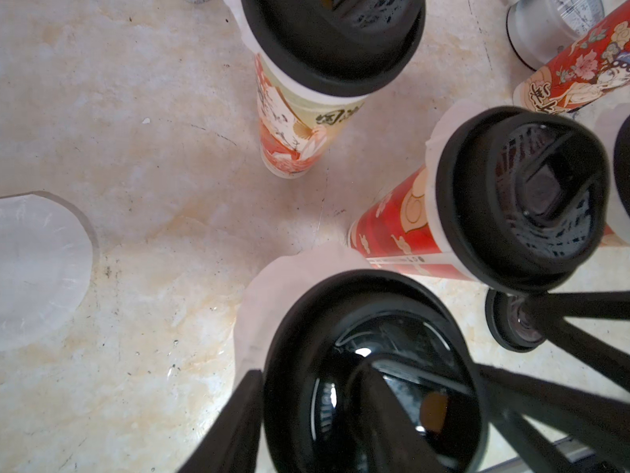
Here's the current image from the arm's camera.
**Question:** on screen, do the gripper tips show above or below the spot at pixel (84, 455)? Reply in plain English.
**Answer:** The gripper tips appear above the spot at pixel (84, 455) in the image.

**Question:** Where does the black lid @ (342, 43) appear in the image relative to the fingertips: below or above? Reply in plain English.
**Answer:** In the image, the black lid @ (342, 43) is above the fingertips.

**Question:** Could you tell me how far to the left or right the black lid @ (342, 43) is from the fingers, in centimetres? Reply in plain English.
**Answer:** The left-right offset of the black lid @ (342, 43) with respect to the end effector is 1.3 centimetres to the right.

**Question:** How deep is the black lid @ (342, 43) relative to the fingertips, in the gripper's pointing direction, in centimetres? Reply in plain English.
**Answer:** Moving straight along its axis, the tool tip reaches the level of the black lid @ (342, 43) after 6.6 centimetres.

